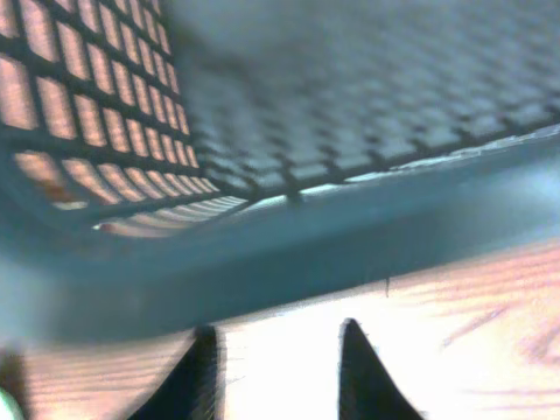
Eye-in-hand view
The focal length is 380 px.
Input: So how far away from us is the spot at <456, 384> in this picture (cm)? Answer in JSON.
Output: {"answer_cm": 34.5}
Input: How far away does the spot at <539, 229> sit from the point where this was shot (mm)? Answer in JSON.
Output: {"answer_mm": 94}
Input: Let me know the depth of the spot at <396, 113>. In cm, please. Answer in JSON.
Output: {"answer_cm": 32.3}
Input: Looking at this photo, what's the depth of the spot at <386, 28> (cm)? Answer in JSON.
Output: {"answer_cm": 32.4}
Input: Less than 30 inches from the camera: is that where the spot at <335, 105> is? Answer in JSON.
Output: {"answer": true}
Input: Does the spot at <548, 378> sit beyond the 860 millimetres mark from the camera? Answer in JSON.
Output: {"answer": false}
